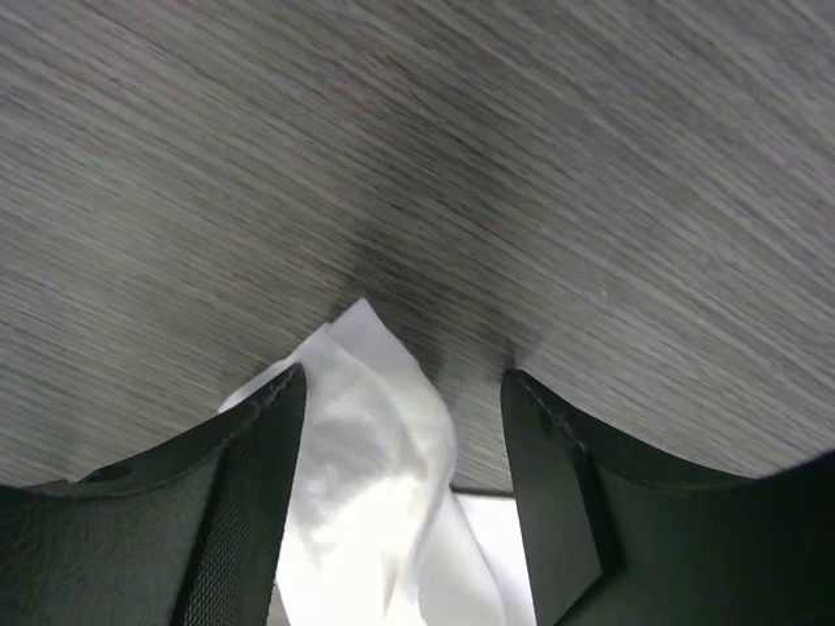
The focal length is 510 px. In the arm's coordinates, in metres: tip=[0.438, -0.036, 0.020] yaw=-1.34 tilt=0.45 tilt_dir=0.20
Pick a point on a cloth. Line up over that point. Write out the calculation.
Cloth: at (381, 548)
Where the gripper would land: (407, 378)
Gap right in the picture: about -0.008 m
Gap up in the picture: about -0.058 m
Picture right, in the arm's axes = (cos(yaw), sin(yaw)) = (cos(-1.34), sin(-1.34)) = (0.229, -0.973)
Picture up, in the arm's axes = (-sin(yaw), cos(yaw)) = (0.973, 0.229)
Move = gap right * picture right + gap up * picture up = -0.008 * (0.229, -0.973) + (-0.058) * (0.973, 0.229) = (-0.058, -0.005) m
New position = tip + move = (0.438, -0.036) + (-0.058, -0.005) = (0.380, -0.041) m
Distance to move = sqrt((-0.058)^2 + (-0.005)^2) = 0.058 m
Lined up before moving (within 0.02 m)? 0.058 >= 0.02, so no
